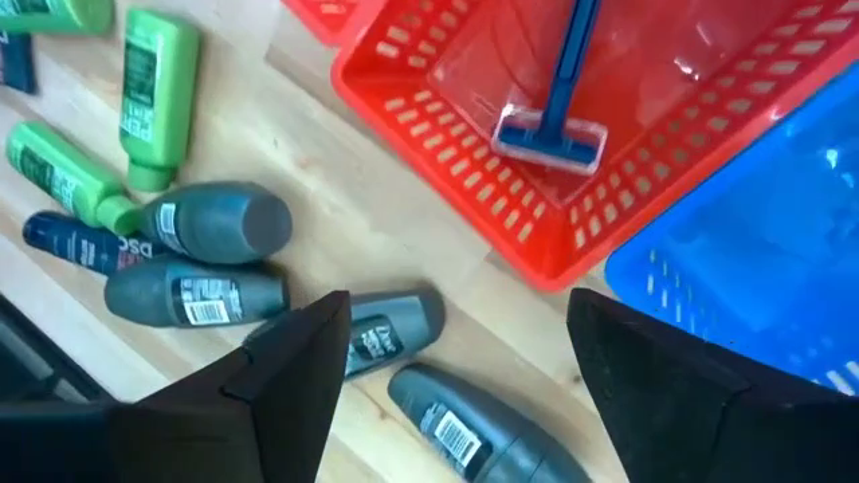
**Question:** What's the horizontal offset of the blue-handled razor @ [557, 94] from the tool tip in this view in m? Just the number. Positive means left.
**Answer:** -0.038

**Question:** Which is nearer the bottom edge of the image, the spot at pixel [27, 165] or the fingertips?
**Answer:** the fingertips

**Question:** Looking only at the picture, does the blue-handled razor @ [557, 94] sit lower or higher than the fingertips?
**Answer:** higher

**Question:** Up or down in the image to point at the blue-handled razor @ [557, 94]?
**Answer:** up

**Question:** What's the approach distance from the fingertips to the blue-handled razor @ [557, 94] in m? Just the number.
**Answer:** 0.081

